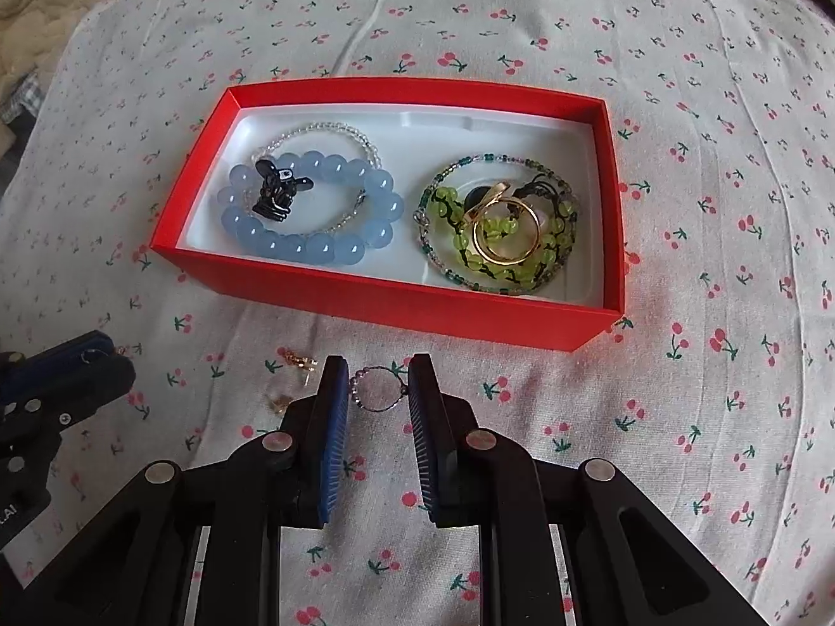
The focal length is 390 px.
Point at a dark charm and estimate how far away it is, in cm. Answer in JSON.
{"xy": [280, 186], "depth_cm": 14.9}
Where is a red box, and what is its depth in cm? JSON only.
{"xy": [520, 320], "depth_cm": 12.1}
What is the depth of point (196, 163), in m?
0.162
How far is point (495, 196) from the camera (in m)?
0.126
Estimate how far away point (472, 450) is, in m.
0.075
